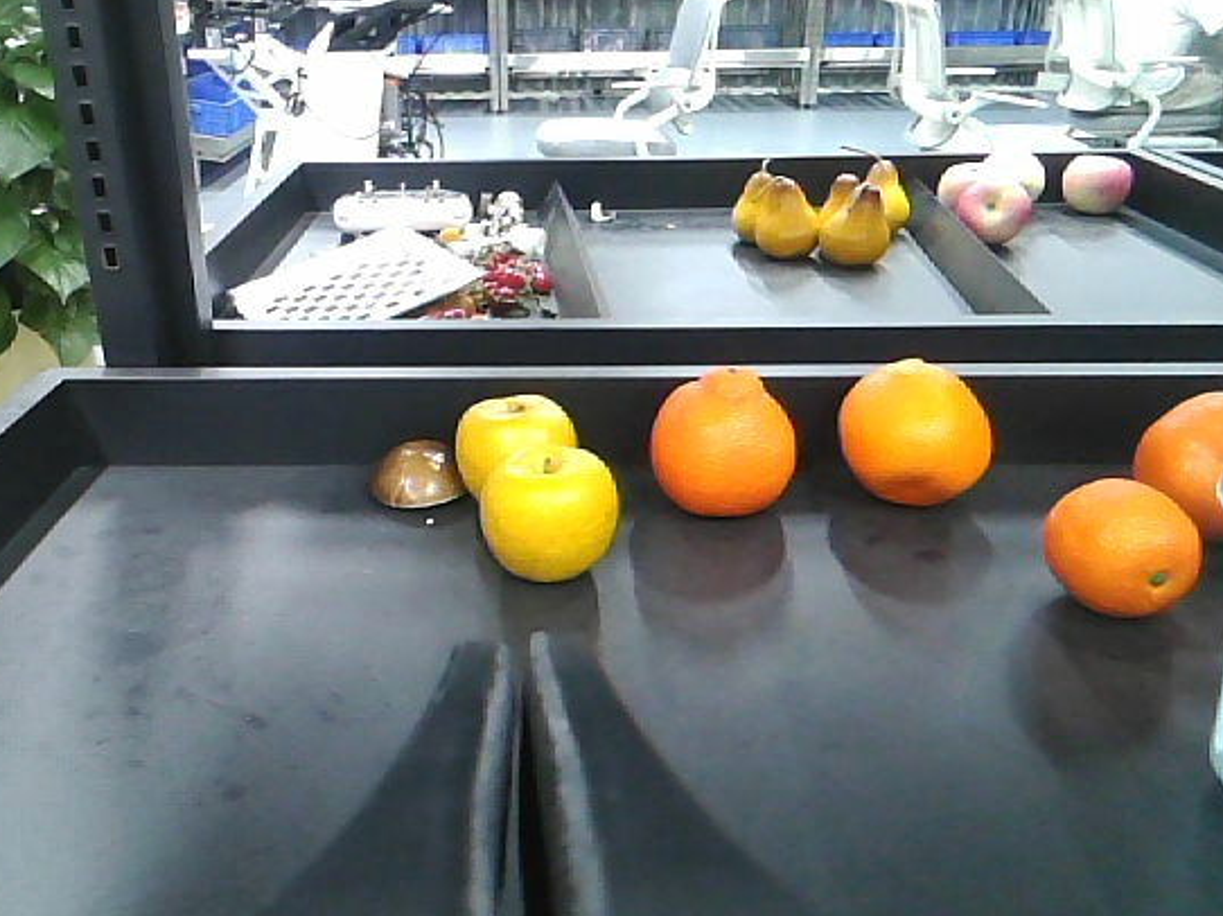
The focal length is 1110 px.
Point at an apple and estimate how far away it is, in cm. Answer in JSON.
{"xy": [1093, 179], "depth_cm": 143.1}
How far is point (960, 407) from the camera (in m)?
0.720
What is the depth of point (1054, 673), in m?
0.588
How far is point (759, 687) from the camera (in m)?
0.580
